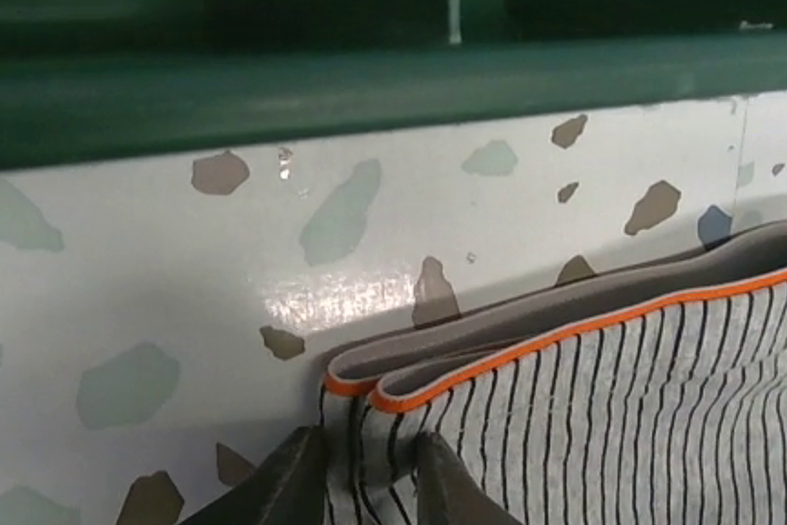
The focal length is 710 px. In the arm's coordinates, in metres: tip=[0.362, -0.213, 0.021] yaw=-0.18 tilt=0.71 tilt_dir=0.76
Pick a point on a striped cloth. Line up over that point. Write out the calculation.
Striped cloth: at (625, 409)
Spot straight below the gripper: (366, 442)
Gap right in the picture ≈ 0.074 m
Gap up in the picture ≈ -0.007 m (as if seen from straight overhead; perspective puts the point's pixel above the landing spot)
Picture right, in the arm's axes = (cos(yaw), sin(yaw)) = (cos(-0.18), sin(-0.18)) = (0.984, -0.179)
Picture up, in the arm's axes = (-sin(yaw), cos(yaw)) = (0.179, 0.984)
Move = gap right × picture right + gap up × picture up = 0.074 × (0.984, -0.179) + (-0.007) × (0.179, 0.984) = (0.072, -0.020) m
New position = tip + move = (0.362, -0.213) + (0.072, -0.020) = (0.434, -0.233) m
Distance to move = √(0.072² + (-0.020)²) = 0.075 m
Lined up already (within 0.02 m)? 0.075 ≥ 0.02, so no
